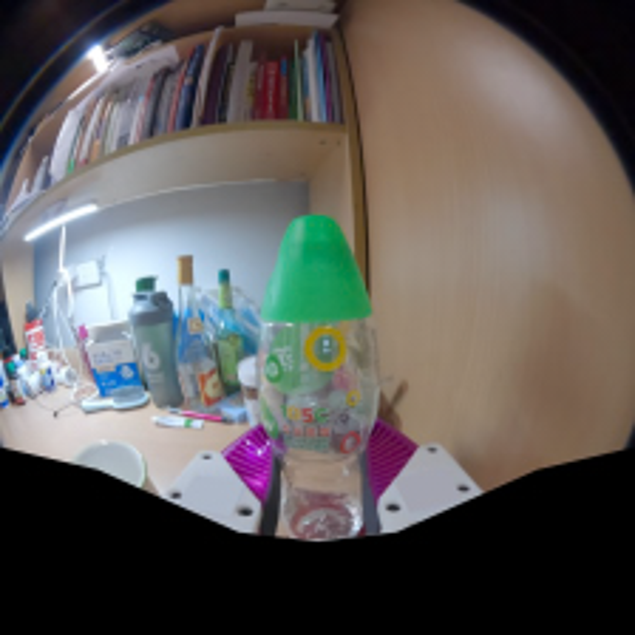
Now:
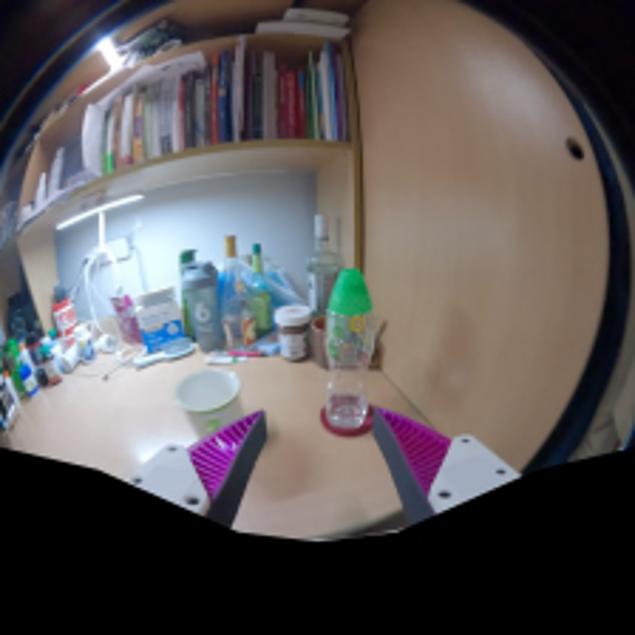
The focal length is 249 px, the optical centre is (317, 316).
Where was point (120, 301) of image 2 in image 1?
[76, 332]
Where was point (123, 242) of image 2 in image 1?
[93, 265]
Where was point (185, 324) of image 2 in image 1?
[139, 369]
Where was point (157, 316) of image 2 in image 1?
[108, 354]
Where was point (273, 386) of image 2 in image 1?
hidden
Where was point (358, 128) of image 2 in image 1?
[355, 110]
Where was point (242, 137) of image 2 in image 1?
[201, 122]
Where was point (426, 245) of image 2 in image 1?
[481, 239]
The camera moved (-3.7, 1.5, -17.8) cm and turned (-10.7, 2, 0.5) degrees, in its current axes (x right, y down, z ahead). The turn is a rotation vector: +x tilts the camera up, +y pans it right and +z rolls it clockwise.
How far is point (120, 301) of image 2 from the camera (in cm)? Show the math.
In image 1: (76, 332)
Lens distortion: too large to triangulate
Estimated depth ≈ 51.8 cm
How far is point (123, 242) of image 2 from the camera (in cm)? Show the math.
In image 1: (93, 265)
Lens distortion: too large to triangulate
Estimated depth ≈ 62.1 cm
